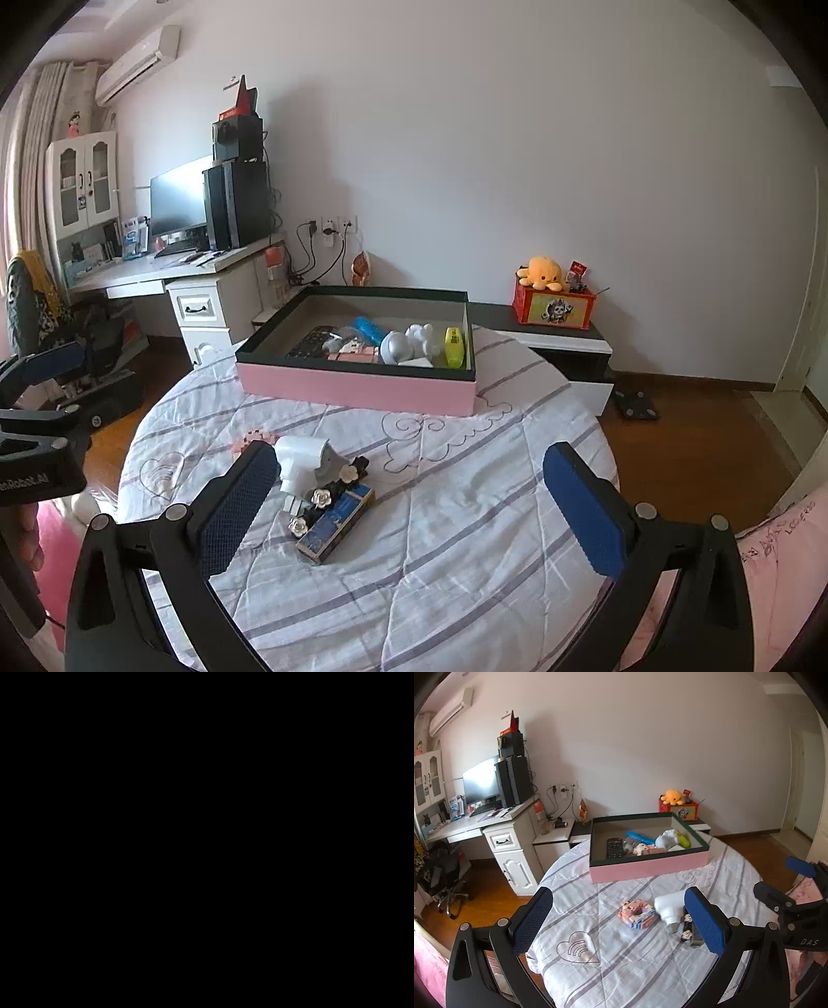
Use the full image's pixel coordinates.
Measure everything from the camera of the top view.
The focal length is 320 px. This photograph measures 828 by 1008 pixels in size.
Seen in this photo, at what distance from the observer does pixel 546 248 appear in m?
1.258

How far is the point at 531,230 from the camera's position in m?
1.226

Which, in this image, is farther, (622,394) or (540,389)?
(622,394)

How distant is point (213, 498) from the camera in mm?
69

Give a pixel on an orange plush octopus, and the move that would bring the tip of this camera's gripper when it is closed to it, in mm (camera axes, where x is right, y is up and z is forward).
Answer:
[541, 272], offset (519, 353, 1006)

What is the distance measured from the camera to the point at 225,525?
67 mm

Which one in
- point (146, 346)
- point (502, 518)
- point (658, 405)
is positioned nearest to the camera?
point (502, 518)

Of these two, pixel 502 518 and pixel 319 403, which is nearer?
pixel 502 518

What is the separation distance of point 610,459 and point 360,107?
144.5 cm

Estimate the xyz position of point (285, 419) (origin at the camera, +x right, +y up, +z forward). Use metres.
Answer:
(-0.132, -0.071, 0.323)

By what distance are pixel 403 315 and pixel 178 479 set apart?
16.11 inches

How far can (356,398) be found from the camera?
0.338m

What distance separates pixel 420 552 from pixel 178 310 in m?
1.270

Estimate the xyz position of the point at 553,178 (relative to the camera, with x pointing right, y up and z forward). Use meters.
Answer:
(0.617, 0.742, 1.096)

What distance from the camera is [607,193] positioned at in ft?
3.535

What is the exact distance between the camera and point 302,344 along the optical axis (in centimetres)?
42.7

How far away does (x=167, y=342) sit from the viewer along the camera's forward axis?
71.82 inches

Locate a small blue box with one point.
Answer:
(336, 523)

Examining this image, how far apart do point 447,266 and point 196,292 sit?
1.035 metres
